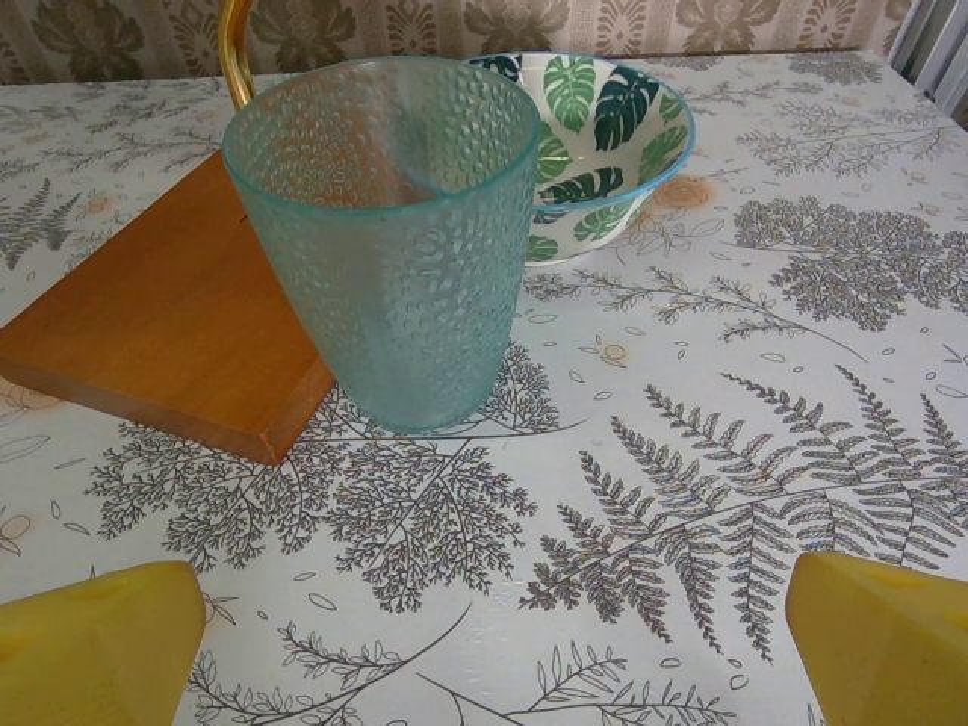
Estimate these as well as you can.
Query: Comparing closeness to the camera, which of these claims is a mistake: the teal cup is nearer or the orange-brown packet located at (168, 318) is nearer?
Result: The orange-brown packet is nearer
Query: Which way do you tap the orange-brown packet located at (168, 318), right or left in this view, to open the gap between it and the teal cup?
Result: Left
Query: If this photo were flipped left to right, would the teal cup appear to the right or left of the orange-brown packet located at (168, 318)?
Result: Left
Query: Towing the orange-brown packet located at (168, 318) and the teal cup away from the lens together, is the teal cup the trailing one?
Result: Yes
